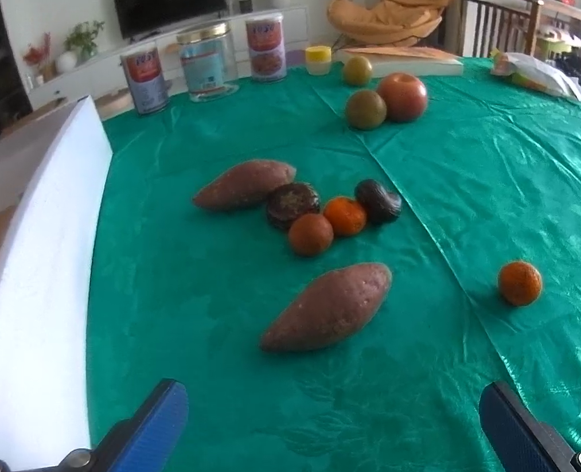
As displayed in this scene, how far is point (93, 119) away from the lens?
1.315ft

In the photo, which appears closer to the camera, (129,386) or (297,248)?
(129,386)

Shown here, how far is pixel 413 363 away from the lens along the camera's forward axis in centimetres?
19.2

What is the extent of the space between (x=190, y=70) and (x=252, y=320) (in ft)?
1.522

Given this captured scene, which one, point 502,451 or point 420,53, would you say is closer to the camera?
point 502,451

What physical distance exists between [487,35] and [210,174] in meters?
2.389

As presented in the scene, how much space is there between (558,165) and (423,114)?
19.2 cm

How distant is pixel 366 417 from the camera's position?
0.567 ft

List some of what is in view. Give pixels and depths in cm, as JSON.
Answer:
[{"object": "jar", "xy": [207, 59], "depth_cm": 50.9}, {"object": "green-brown fruit", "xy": [365, 110], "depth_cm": 38.8}, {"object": "red apple", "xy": [402, 96], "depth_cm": 39.3}, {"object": "lone orange", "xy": [519, 282], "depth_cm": 19.7}, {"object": "white open box", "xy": [43, 224], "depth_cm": 21.9}]

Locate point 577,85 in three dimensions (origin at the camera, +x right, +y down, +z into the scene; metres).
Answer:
(0.587, -0.353, 0.519)

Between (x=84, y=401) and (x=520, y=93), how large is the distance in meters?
0.749

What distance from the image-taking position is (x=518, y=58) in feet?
1.754

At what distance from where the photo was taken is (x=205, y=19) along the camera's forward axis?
8.048 feet

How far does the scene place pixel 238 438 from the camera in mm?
173

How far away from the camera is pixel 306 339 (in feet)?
0.643

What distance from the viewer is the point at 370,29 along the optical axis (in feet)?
5.720

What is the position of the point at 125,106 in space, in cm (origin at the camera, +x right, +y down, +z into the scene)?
(-123.3, -98.6, 231.7)

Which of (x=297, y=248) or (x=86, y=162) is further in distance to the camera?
(x=86, y=162)
